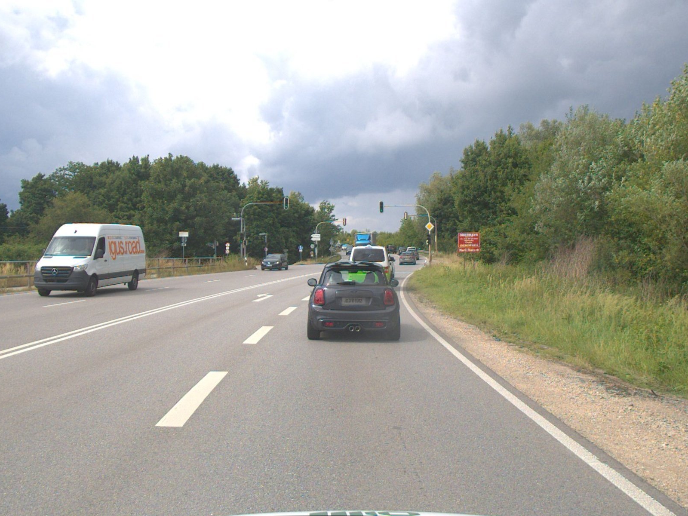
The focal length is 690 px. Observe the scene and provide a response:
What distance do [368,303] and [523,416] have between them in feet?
18.7

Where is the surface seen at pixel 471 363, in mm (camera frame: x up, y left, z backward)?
(-1465, -1836, -10107)

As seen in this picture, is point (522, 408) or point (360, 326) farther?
point (360, 326)

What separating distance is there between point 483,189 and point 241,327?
43.6m

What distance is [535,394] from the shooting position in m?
8.33

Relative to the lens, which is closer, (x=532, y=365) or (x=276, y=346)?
(x=532, y=365)

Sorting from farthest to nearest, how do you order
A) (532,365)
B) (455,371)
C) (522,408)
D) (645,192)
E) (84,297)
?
1. (84,297)
2. (645,192)
3. (532,365)
4. (455,371)
5. (522,408)

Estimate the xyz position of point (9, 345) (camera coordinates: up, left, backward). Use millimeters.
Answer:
(-1420, 5732, -11774)

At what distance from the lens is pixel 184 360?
10107mm

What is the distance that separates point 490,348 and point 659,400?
4.06 meters

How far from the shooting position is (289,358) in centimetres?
1051

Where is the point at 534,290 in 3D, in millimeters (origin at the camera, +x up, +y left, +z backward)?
(-925, -5753, -21097)

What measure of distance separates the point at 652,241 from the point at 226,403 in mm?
17140

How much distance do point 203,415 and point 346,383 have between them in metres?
2.14

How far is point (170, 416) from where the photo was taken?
21.8 feet

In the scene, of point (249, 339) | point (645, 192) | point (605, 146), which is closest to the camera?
point (249, 339)

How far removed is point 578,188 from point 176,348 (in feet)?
63.1

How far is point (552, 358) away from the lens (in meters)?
11.1

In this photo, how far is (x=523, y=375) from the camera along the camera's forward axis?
9.62m

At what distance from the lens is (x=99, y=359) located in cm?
1028

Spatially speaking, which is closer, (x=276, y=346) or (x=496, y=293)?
(x=276, y=346)

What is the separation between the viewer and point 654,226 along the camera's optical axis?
17.9 meters

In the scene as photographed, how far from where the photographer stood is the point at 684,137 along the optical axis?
61.1 ft
